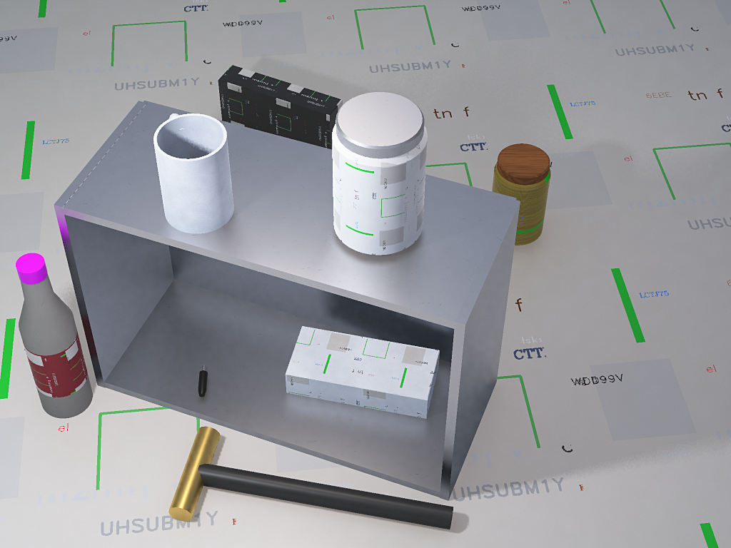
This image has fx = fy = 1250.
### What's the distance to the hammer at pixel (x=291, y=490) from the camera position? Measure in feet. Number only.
4.5

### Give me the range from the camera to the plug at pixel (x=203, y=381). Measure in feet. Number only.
4.8

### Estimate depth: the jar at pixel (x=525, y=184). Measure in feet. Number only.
5.2

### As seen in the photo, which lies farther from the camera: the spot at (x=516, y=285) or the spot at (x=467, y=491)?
spot at (x=516, y=285)

